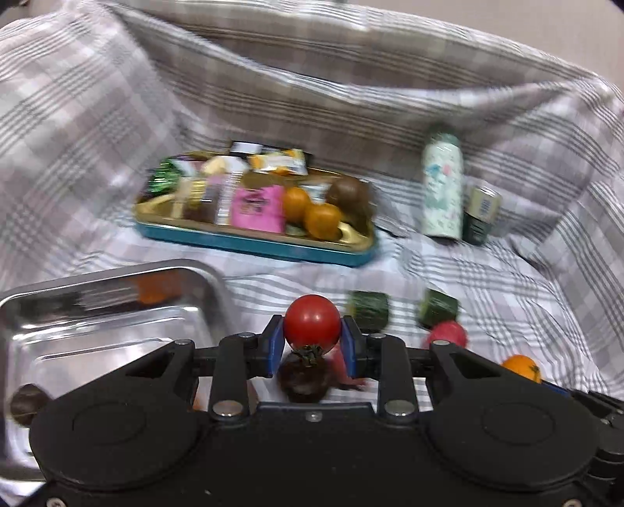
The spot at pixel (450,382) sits 7 cm from the camera.
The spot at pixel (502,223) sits 44 cm from the camera.
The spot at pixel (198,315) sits 23 cm from the camera.
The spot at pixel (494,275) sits 35 cm from the camera.
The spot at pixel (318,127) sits 45 cm from the camera.
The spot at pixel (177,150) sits 41 cm from the camera.
